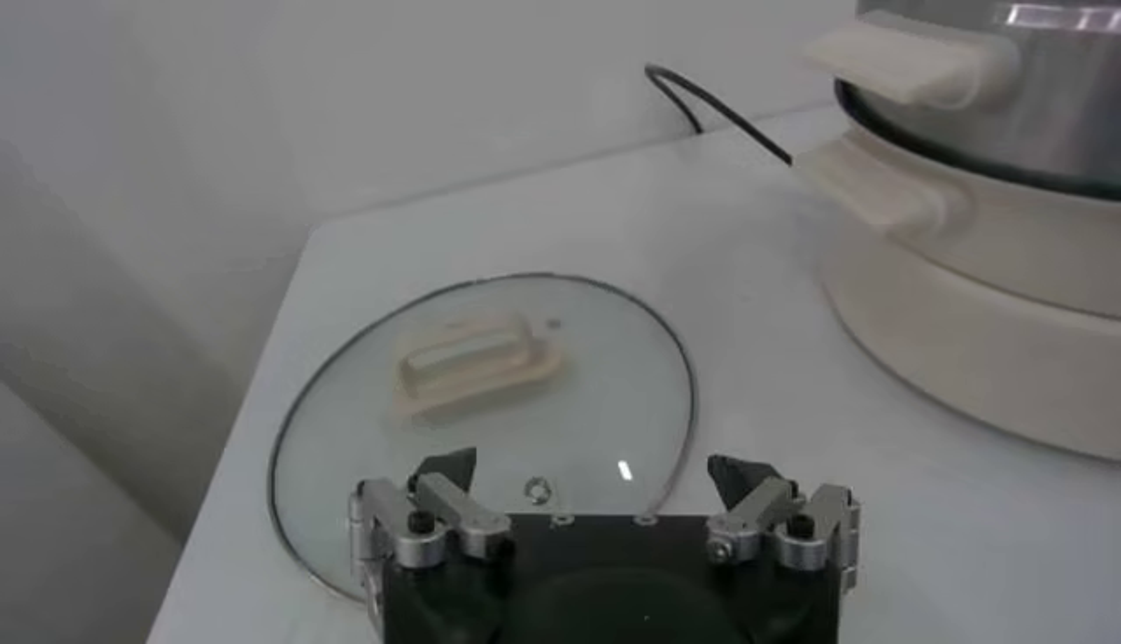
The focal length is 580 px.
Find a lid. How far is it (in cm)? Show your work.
Position in the image: (528, 368)
Opposite edges: (268, 481), (687, 360)
Size in the image = √((687 − 268)² + (481 − 360)²) = 436 px
Physical size ≈ 28.3 cm
Depth = focal length × physical size / size in the image = 580 × 28.3 / 436 = 37.6 cm
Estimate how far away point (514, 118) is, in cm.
62.3
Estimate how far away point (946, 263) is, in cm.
28.1
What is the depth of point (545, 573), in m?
0.138
